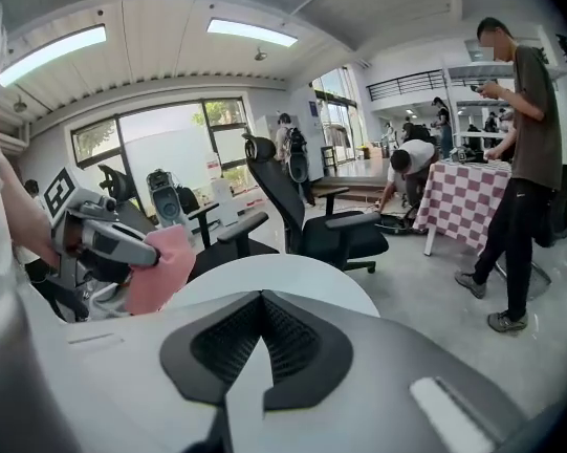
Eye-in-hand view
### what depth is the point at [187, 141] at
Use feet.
Roughly 8.2 feet.

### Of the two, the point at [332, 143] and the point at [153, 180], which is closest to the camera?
Closer: the point at [153, 180]

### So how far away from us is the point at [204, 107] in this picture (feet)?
Roughly 8.2 feet.

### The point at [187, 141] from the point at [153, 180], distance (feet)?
About 4.5 feet apart.

